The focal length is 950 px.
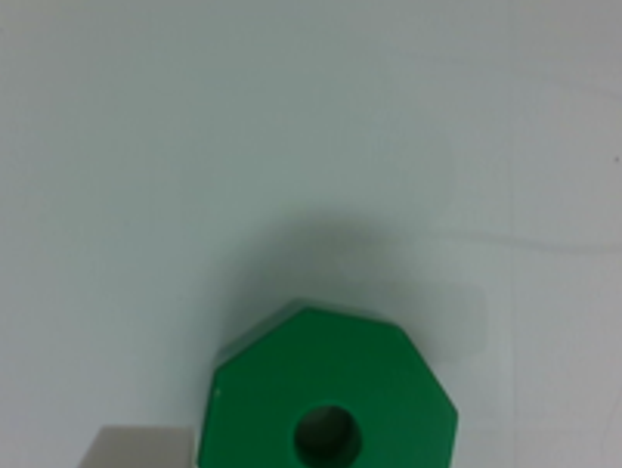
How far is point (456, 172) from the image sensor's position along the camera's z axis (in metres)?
0.259

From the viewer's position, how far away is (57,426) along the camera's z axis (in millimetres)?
251

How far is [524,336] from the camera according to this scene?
0.262 metres

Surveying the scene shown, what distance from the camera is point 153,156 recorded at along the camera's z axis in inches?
9.91

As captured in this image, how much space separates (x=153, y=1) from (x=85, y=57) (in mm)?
24

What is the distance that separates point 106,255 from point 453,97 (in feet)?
0.336

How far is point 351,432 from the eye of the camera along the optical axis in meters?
0.243

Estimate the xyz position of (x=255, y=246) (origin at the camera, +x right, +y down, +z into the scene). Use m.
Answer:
(-0.015, 0.003, 0.255)

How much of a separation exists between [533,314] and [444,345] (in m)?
0.026

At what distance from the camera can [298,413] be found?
0.748 ft

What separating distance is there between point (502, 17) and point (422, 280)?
0.074 metres

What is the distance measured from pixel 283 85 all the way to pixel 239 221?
39 millimetres

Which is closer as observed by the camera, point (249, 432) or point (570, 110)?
point (249, 432)

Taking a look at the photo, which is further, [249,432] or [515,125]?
[515,125]

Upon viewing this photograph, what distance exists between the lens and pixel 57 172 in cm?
25.0

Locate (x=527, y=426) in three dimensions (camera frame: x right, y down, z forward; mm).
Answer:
(58, 51, 263)

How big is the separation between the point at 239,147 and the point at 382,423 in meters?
0.081

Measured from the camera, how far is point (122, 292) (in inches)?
9.92

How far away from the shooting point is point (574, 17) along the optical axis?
0.857 ft

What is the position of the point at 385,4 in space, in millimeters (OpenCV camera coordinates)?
(20, -62, 256)

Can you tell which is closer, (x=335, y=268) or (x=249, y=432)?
(x=249, y=432)
